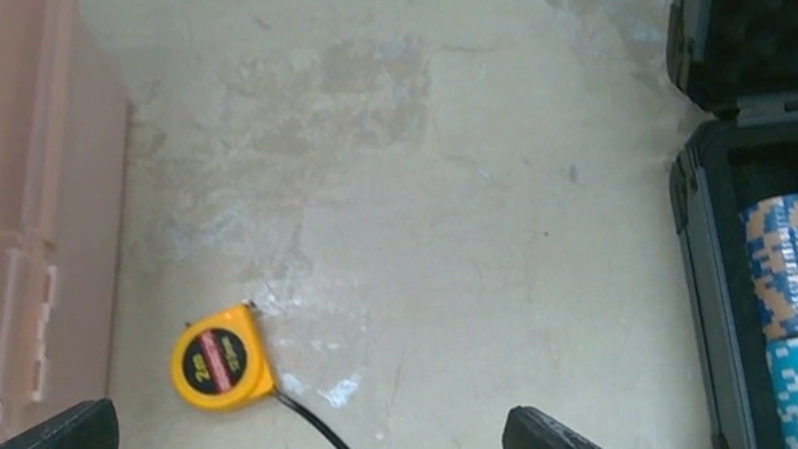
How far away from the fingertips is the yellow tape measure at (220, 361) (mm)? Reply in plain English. It's 265 millimeters.
